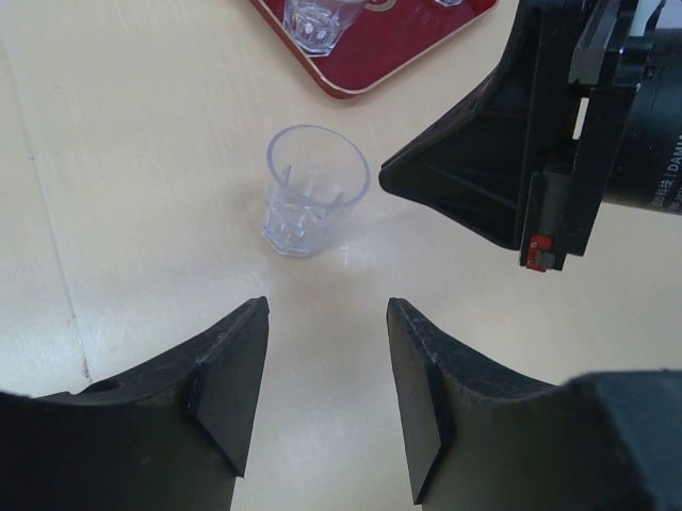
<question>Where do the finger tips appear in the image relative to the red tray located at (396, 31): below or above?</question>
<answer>below</answer>
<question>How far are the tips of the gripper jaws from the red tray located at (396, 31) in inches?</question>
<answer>12.9in</answer>
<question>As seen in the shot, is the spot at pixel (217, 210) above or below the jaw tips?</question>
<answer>above</answer>
